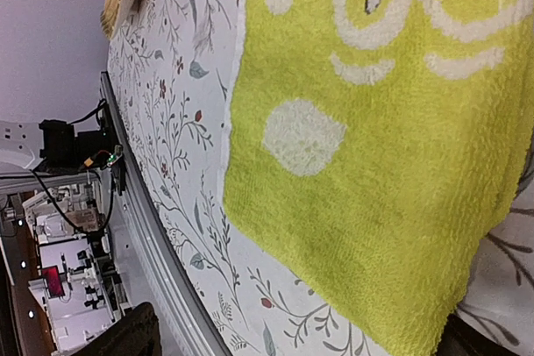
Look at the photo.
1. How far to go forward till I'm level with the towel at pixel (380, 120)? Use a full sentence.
Depth-wise, along the approach, the towel at pixel (380, 120) lies in front of the fingers by 1.7 cm.
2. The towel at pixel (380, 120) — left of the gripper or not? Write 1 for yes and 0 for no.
0
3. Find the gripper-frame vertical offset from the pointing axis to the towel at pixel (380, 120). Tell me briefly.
The gripper should go 6.4 cm up.
